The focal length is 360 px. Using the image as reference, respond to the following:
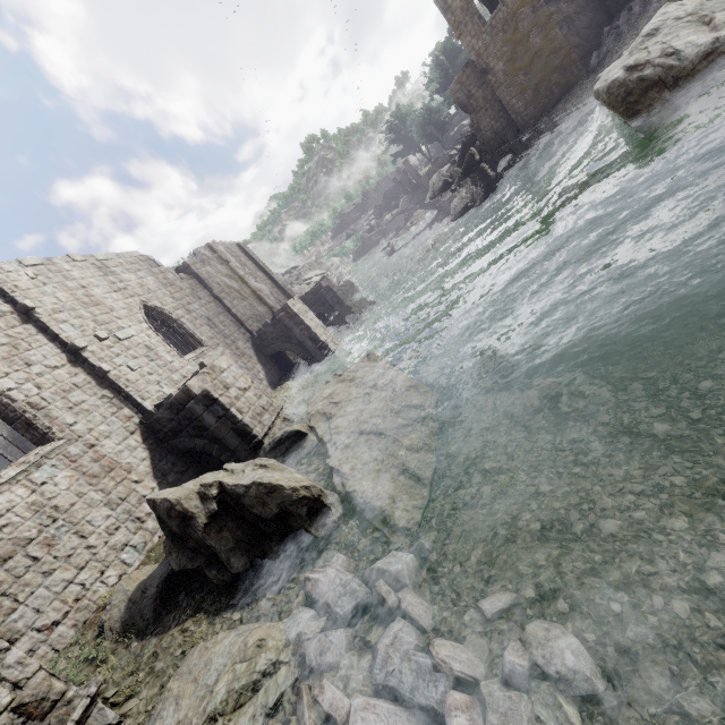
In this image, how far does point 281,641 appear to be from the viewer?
17.1ft

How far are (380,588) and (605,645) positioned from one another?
103 inches

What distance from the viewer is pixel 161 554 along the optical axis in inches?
369

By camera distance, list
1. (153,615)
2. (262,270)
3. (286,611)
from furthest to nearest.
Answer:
(262,270) > (153,615) > (286,611)

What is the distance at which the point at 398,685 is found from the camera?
3.82 metres

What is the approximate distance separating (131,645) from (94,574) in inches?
105

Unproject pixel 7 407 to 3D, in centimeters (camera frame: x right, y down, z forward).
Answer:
(-936, 118, 955)

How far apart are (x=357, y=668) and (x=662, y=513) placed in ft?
13.1

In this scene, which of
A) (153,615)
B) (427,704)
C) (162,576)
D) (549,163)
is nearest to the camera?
(427,704)

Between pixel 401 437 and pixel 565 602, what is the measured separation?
435 cm

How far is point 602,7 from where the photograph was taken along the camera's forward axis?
22969 millimetres

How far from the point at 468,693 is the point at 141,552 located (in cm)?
932

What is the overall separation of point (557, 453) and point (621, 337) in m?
3.13

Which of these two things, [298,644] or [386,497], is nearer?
[298,644]

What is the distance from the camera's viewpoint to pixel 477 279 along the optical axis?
51.1 ft

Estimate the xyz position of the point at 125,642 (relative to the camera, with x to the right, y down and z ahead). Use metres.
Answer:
(-4.56, 5.39, 6.97)

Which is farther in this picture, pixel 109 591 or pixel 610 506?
pixel 109 591

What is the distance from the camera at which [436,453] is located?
7.42 m

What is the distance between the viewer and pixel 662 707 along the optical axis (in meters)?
2.96

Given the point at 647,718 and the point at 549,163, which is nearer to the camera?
the point at 647,718

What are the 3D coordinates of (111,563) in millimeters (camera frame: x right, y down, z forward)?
(-6208, 4975, 8969)

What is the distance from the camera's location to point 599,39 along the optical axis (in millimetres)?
22703

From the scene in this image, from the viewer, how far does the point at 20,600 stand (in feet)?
24.4
